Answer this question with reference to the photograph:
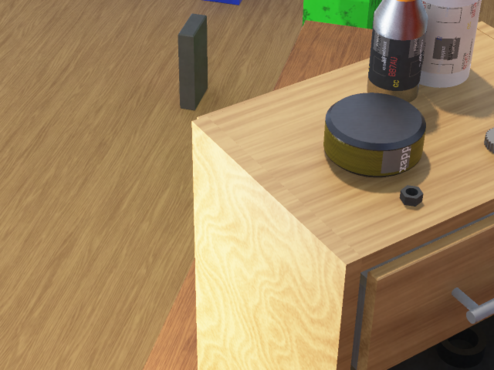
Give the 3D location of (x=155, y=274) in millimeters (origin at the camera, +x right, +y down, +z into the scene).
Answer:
(-241, 234, 2751)

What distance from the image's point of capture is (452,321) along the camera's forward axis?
89.7cm

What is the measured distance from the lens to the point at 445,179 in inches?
34.34

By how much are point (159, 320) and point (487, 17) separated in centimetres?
194.8

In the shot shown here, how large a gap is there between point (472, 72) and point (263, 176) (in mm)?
266

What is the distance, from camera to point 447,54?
0.96m

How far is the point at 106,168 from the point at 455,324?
2.30 m

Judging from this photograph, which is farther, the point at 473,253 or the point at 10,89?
the point at 10,89

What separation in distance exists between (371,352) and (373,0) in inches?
69.48

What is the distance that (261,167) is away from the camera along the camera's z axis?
882 mm

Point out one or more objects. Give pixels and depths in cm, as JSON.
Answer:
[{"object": "nut", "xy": [411, 196], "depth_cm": 84.0}]

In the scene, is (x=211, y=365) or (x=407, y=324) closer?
(x=407, y=324)

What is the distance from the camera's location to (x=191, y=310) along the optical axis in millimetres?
1521

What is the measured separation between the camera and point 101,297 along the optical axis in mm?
2676

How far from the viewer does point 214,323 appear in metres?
1.05

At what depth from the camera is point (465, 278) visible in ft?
2.86

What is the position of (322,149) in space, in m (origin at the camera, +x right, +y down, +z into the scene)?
(0.065, -0.030, 0.904)
